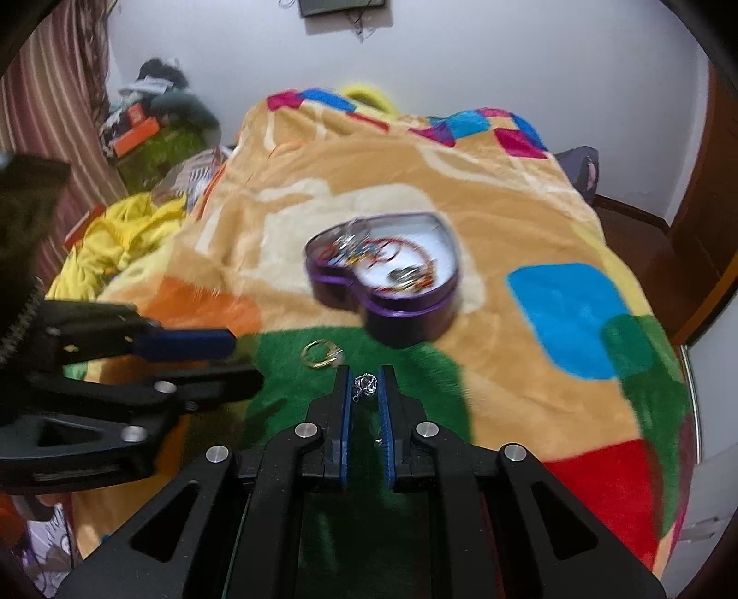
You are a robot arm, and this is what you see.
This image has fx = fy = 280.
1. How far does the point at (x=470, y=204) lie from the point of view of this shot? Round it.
25 cm
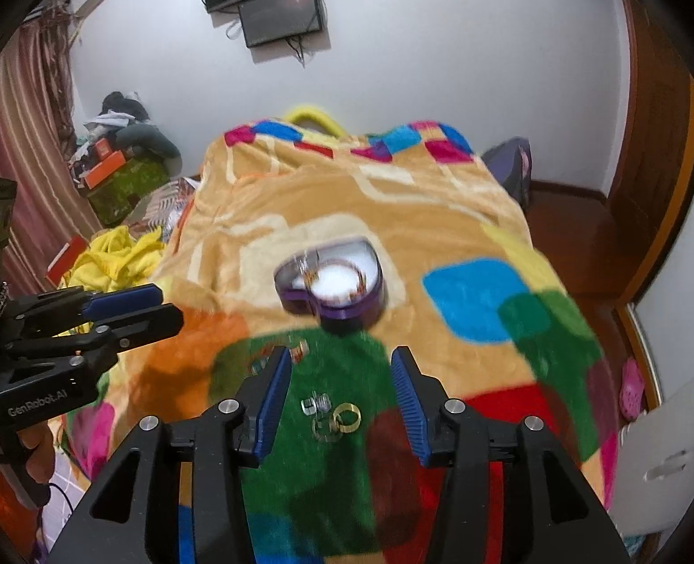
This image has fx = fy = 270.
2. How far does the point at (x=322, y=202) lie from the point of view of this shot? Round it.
36 cm
